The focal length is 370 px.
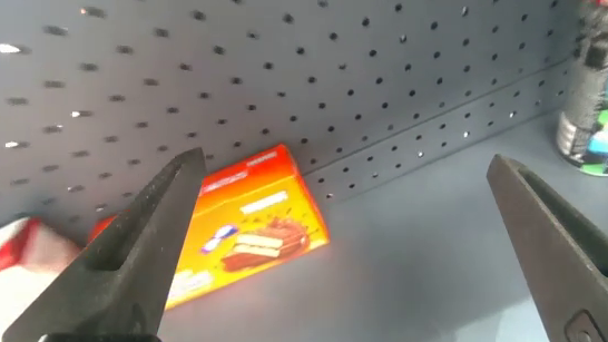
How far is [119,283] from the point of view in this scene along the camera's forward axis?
76mm

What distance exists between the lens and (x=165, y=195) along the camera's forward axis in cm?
10.1

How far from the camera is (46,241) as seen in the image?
28.5 cm

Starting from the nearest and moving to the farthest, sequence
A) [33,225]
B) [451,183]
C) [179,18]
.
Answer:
1. [179,18]
2. [33,225]
3. [451,183]

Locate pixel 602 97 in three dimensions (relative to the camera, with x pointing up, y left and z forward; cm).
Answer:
(5.3, -21.4, 25.2)

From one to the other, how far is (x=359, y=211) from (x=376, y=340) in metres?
0.12

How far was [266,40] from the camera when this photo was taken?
0.813ft

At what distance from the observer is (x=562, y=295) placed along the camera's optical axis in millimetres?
84

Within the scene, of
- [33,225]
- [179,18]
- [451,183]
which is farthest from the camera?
[451,183]

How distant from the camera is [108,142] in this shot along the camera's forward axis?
26.7 centimetres

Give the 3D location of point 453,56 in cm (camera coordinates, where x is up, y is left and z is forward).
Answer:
(9.2, -12.1, 29.2)

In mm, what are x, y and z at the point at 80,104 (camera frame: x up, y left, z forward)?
(43, 144, 243)

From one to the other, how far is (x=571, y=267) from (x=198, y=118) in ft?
0.80

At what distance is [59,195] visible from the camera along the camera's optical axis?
284 mm

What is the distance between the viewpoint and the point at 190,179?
0.393 feet

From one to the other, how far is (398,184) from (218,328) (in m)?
0.21

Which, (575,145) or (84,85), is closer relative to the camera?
(84,85)

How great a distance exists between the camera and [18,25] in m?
0.20

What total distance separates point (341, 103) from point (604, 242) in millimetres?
229

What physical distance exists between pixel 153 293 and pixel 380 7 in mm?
233

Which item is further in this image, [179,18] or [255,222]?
[255,222]

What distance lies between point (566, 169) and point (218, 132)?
30.2cm
